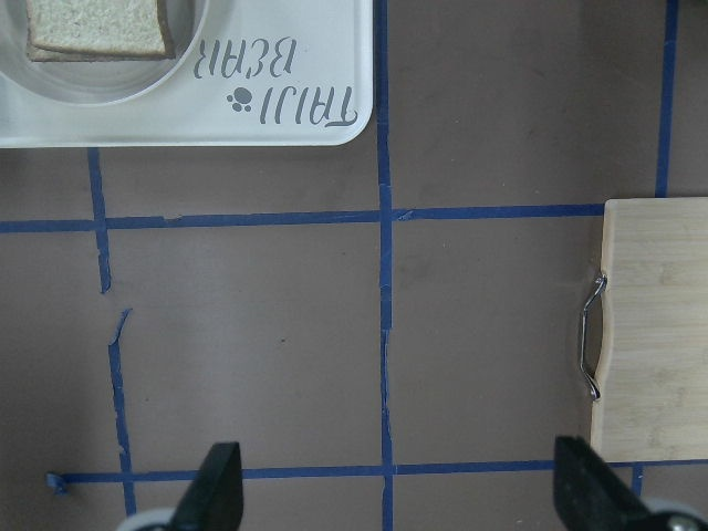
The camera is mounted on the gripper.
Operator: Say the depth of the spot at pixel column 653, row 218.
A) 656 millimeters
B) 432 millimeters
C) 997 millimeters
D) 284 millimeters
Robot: B
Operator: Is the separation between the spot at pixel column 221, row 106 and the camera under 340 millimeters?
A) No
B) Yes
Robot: A
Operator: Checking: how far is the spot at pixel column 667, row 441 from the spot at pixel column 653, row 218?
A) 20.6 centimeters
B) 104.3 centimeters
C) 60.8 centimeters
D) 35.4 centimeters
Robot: A
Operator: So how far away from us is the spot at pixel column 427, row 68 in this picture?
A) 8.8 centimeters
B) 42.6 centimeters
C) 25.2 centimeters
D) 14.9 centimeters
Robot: B
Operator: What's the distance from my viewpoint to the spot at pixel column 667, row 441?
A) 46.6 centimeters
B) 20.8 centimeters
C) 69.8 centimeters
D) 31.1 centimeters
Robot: A
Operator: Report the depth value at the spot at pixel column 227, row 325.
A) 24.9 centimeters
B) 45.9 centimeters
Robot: B
